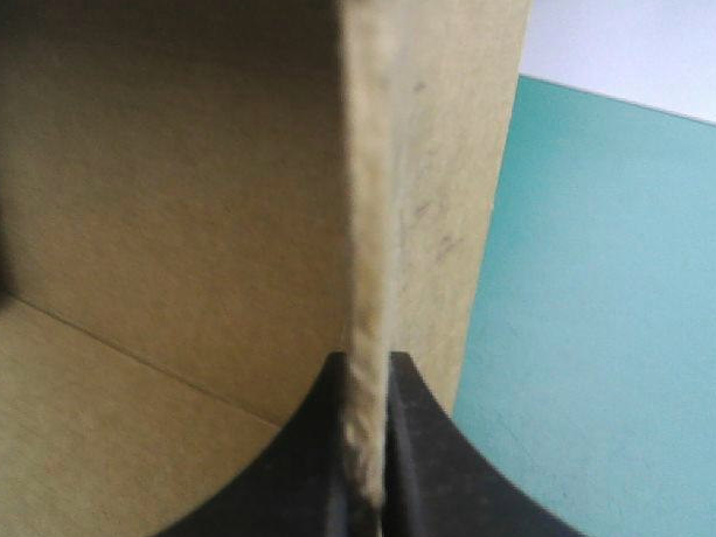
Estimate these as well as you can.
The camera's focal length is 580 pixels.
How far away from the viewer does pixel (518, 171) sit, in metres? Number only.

0.533

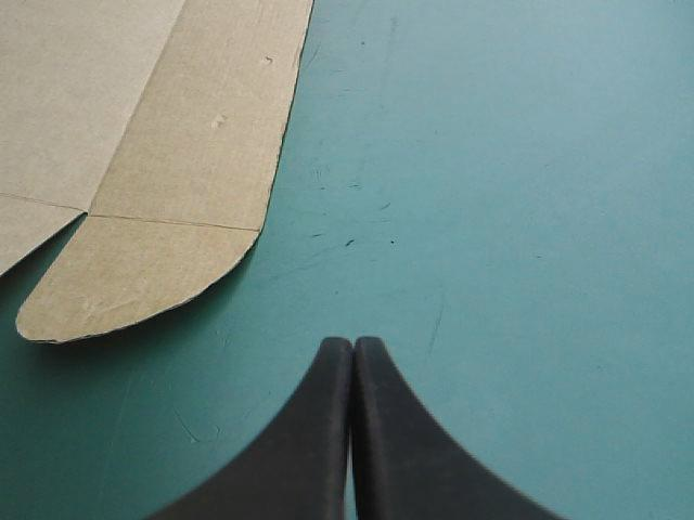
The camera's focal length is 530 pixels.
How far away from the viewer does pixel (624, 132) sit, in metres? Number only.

0.346

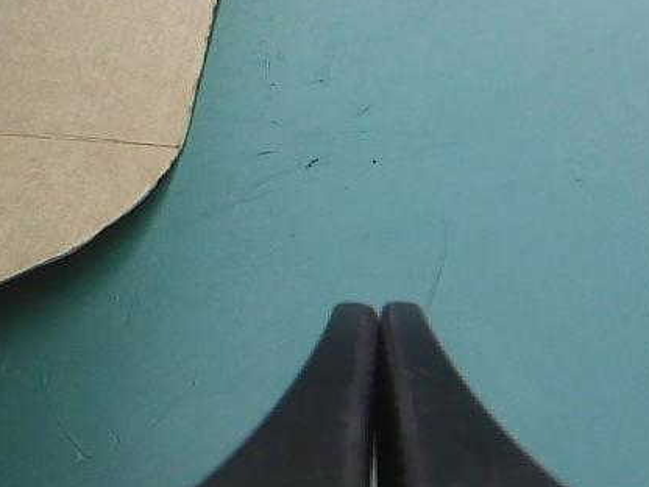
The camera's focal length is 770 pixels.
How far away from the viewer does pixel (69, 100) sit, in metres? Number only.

0.304

